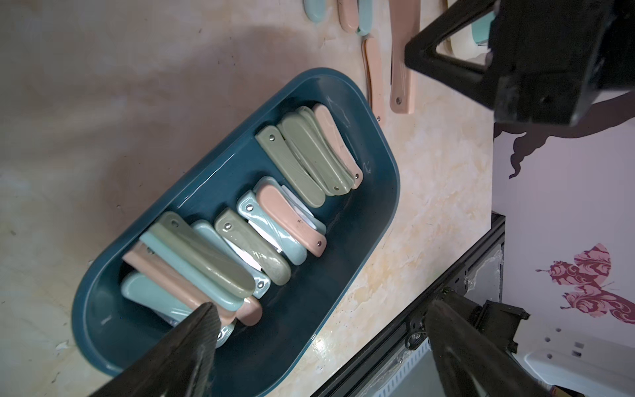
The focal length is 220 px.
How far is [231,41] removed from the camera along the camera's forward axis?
0.186m

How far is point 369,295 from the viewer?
0.338 m

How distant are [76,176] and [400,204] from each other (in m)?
0.349

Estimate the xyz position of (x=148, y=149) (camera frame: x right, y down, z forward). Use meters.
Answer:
(-0.128, -0.031, 0.167)

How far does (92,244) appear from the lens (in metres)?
0.158

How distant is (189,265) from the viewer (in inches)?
6.74

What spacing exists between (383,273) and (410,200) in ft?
0.383

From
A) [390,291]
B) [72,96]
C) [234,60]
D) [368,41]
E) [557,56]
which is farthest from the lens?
[390,291]

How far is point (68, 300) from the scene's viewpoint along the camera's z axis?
0.510ft

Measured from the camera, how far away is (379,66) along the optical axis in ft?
0.898

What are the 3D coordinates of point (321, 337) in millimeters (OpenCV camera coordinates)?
(4, 180, 295)

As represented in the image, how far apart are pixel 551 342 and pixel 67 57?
589mm

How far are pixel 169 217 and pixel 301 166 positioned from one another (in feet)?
0.381

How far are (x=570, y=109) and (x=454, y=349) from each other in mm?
96

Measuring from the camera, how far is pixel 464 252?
50.7 centimetres

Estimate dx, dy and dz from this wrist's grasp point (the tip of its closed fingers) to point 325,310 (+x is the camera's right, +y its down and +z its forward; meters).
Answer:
(0.006, 0.053, 0.113)

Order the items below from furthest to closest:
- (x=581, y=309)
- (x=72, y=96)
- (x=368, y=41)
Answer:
(x=581, y=309), (x=368, y=41), (x=72, y=96)

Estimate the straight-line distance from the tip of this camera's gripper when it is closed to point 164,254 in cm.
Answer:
12.8

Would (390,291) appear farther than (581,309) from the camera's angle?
No

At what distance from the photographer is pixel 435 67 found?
0.146 meters

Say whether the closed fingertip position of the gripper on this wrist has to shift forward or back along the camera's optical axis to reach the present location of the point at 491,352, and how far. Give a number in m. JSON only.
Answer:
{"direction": "back", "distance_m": 0.030}

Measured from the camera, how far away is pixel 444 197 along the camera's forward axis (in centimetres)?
41.5

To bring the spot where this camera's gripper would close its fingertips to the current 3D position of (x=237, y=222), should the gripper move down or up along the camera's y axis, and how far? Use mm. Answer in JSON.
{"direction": "up", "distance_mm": 26}

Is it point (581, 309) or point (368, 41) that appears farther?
point (581, 309)

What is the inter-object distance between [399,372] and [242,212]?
1.355 ft

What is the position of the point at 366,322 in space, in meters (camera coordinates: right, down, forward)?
(0.074, 0.186, 0.343)
